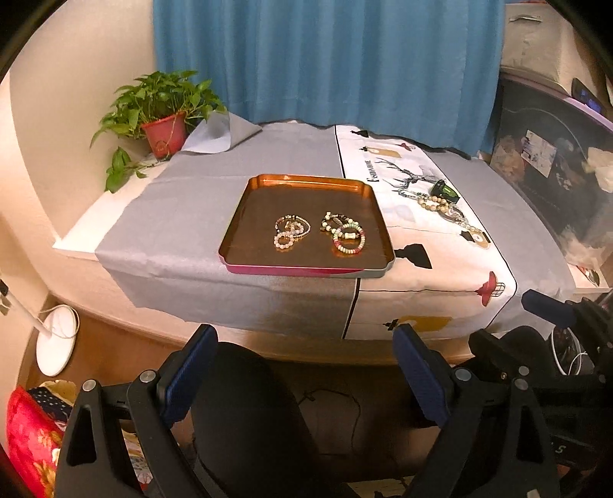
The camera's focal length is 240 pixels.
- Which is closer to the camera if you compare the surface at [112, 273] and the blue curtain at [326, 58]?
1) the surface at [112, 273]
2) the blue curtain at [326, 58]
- 1) the surface at [112, 273]
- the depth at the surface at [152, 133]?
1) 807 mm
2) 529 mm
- 2) 529 mm
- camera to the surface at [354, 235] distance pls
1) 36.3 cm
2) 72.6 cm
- 1) 36.3 cm
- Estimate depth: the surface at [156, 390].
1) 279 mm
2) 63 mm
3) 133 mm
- 2) 63 mm
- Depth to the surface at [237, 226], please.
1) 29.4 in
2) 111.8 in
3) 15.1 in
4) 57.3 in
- 3) 15.1 in
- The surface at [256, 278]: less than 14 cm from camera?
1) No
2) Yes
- 1) No
